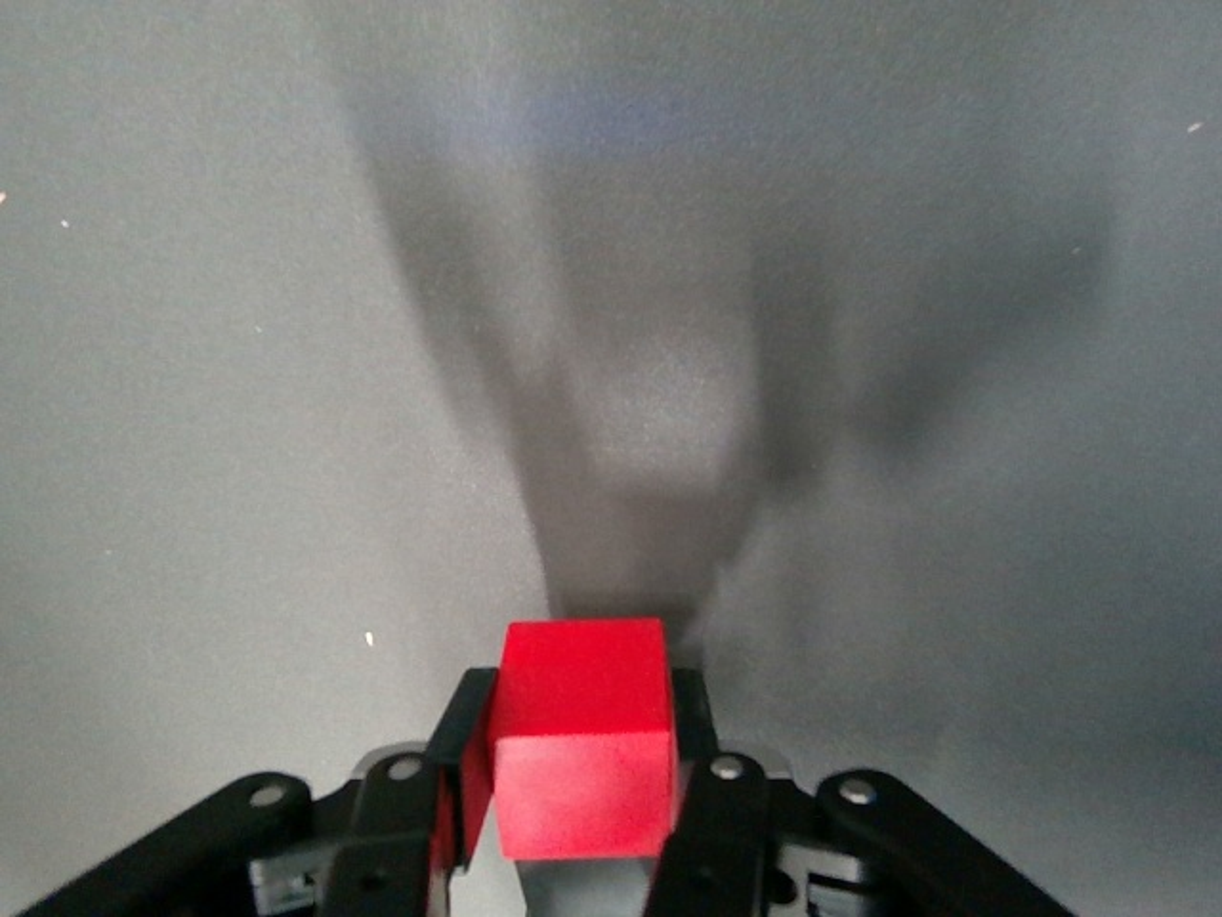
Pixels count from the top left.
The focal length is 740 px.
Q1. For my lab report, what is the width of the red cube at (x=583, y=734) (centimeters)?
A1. 3.4

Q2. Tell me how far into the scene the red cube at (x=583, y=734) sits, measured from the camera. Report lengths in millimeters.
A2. 137

